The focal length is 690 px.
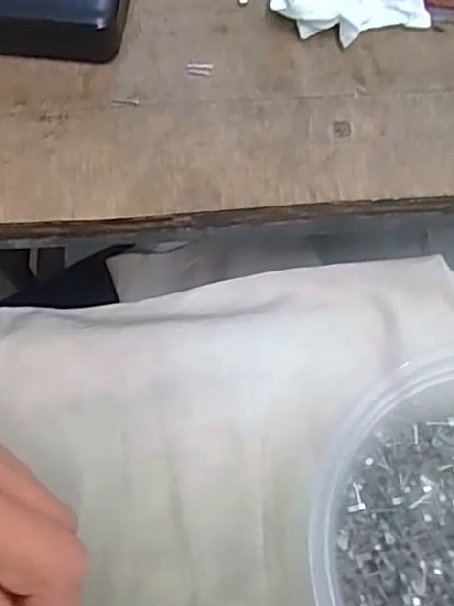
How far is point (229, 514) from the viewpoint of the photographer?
25.4cm

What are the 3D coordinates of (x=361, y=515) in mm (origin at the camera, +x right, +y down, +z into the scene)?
(47, 74, 245)

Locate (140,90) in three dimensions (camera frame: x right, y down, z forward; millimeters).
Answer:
(-38, -92, 297)

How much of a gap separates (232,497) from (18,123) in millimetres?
177

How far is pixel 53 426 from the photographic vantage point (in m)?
0.265

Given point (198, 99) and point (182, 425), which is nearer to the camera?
point (182, 425)

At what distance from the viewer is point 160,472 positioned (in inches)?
10.21

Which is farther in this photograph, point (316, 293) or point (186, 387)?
point (316, 293)

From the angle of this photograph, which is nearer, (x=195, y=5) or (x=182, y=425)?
(x=182, y=425)

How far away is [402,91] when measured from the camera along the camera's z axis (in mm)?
305

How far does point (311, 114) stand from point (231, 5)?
6.9 centimetres

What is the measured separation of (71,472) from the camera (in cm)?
25.8

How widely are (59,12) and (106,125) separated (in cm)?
5.0

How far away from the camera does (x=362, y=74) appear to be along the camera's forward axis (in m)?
0.304

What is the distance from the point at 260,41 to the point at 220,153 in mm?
65

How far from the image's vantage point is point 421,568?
23.4 cm

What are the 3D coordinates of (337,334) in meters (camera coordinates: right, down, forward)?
(0.046, 0.013, 0.296)

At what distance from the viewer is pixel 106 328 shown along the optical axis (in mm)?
295

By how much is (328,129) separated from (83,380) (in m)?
0.147

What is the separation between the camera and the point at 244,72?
1.002 ft

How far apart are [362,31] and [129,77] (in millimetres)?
104
